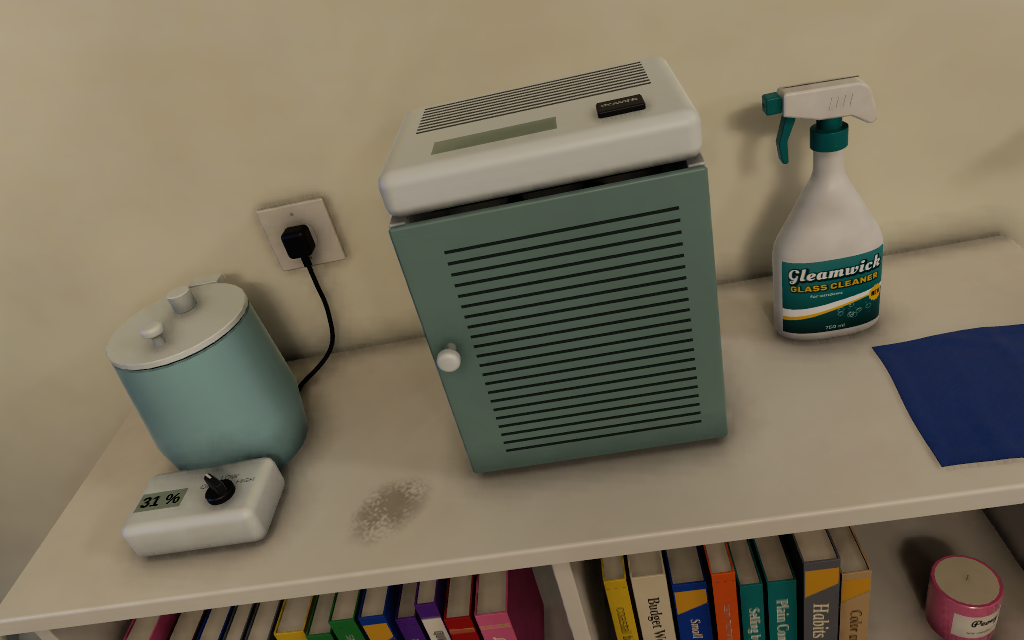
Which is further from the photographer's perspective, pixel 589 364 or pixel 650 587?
pixel 650 587

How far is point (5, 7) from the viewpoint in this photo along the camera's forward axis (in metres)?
0.737

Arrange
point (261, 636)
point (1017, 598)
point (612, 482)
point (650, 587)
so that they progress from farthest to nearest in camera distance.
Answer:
point (1017, 598) > point (261, 636) > point (650, 587) > point (612, 482)

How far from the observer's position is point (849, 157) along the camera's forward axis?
812 mm

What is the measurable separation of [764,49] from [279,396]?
62.4 cm

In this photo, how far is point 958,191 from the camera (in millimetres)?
832

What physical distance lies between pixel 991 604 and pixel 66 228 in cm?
115.3

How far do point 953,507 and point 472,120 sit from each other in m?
0.509

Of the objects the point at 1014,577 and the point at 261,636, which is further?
the point at 1014,577

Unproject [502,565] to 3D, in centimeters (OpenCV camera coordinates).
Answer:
(-0.8, 21.7, 64.1)

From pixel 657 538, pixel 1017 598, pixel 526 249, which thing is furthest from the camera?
pixel 1017 598

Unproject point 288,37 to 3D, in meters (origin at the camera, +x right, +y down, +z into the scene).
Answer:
(-0.231, -0.292, 0.749)

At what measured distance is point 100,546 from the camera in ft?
2.483

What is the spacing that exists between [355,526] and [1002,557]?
0.812m

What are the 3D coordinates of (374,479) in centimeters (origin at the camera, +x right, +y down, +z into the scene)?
(-14.2, 16.5, 74.9)

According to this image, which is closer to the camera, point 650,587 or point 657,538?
point 657,538

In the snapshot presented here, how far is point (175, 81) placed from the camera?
776 mm

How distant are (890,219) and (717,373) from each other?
1.241 feet

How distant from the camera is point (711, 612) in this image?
2.676 ft

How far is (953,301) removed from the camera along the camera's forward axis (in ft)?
2.550

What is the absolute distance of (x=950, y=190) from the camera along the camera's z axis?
2.729 feet

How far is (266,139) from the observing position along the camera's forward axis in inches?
31.92

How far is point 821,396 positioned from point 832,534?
0.581ft
